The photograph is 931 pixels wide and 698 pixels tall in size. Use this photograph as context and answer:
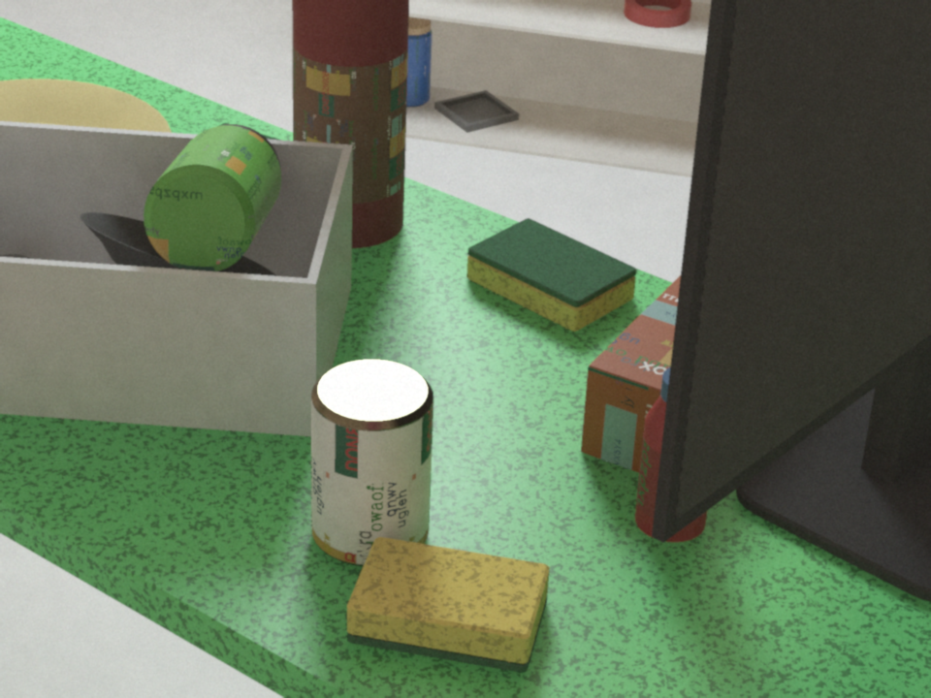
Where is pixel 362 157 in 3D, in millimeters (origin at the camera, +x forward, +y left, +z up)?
(1549, 79, 146)

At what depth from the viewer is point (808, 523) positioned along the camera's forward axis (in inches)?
51.02

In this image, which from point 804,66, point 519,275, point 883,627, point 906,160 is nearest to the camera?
point 804,66

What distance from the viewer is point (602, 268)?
1526mm

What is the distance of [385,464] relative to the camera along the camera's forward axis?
47.69 inches

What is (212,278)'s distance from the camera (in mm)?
1312

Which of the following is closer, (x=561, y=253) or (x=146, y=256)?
(x=146, y=256)

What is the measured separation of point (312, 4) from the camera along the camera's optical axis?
58.66 inches

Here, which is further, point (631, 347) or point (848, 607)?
point (631, 347)

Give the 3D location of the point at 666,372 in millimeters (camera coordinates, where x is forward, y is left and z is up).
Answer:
(1254, -124, -15)

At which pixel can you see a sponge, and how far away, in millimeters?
[551,273], 1515 millimeters

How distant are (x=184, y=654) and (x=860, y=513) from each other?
1166 millimetres

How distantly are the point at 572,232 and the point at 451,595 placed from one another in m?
2.003

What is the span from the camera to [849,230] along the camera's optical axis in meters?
1.111

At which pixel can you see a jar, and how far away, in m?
(213, 198), 1.326 m

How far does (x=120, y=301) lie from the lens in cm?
132.6

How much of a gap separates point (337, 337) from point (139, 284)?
0.191m

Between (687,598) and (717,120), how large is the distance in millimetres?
387

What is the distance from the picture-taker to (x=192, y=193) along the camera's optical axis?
1326mm
